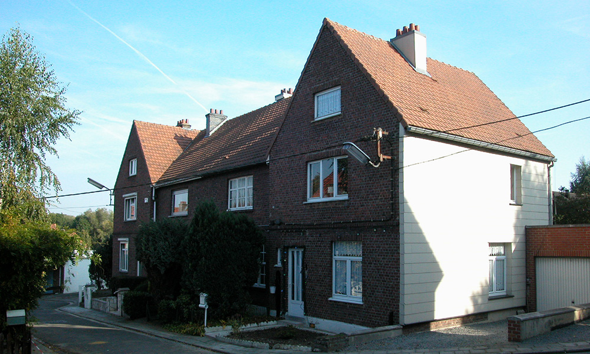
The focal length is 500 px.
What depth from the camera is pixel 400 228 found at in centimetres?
1264

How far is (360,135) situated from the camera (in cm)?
1407

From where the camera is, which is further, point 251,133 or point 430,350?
point 251,133

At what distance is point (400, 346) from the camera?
1122cm

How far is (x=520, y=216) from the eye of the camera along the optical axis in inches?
656

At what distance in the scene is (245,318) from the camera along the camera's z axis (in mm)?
15672

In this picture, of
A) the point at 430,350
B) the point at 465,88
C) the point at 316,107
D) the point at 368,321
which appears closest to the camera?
the point at 430,350

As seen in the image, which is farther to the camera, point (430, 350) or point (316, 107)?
point (316, 107)

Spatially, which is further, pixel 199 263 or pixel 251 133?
pixel 251 133

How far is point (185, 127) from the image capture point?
3172 centimetres

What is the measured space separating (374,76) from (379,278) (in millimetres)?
5618

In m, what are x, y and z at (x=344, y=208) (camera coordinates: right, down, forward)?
(1.42, 0.91, 14.35)

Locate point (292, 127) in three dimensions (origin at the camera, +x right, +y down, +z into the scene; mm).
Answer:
(-89, -1645, 16641)

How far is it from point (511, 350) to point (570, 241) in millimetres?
6865

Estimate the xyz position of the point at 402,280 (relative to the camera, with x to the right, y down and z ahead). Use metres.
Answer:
(2.68, 2.59, 12.48)

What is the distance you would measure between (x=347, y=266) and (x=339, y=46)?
6641 mm

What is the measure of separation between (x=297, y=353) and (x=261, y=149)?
9.21 metres

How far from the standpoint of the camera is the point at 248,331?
1458cm

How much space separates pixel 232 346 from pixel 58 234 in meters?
5.22

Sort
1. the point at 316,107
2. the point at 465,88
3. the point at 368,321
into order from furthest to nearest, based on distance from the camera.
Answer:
the point at 465,88 → the point at 316,107 → the point at 368,321

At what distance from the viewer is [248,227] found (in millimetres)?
16500

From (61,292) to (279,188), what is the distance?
82.8 ft

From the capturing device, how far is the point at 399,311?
1246 centimetres
